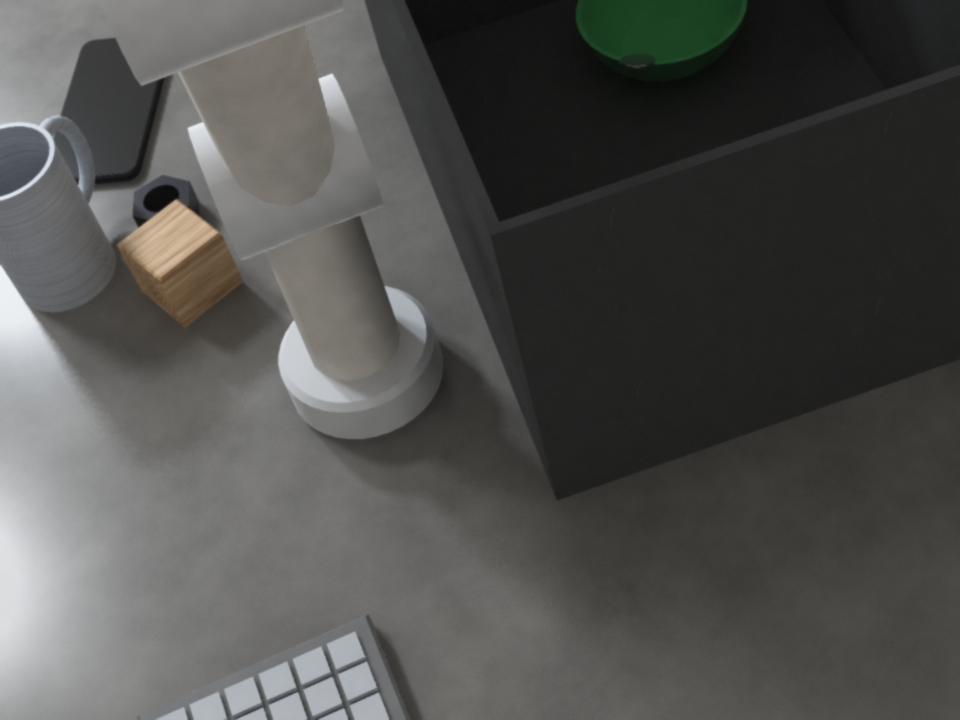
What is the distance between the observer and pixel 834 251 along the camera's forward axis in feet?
2.43

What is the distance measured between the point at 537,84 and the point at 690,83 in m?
0.10

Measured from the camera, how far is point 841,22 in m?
1.01

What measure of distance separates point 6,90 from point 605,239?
625 mm

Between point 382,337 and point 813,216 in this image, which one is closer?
point 813,216

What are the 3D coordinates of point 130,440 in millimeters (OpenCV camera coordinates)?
(-210, 48, 912)

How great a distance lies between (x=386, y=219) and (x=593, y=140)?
145 mm

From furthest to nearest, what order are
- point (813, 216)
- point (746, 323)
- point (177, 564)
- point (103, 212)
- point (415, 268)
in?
point (103, 212) → point (415, 268) → point (177, 564) → point (746, 323) → point (813, 216)

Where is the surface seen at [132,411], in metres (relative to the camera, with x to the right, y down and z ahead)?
(-0.212, 0.031, 0.925)

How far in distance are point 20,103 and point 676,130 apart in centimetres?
48.8

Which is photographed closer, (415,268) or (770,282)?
(770,282)

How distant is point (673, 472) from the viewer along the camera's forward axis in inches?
32.78

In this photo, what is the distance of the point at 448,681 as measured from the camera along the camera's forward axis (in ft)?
2.56

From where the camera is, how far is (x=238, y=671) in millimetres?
790

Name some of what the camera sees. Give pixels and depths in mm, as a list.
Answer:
- coin [637, 61]: 964 mm
- mug [50, 218]: 930 mm

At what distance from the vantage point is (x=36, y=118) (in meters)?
1.11

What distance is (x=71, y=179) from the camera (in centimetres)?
94.5

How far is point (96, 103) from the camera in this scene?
109.4cm
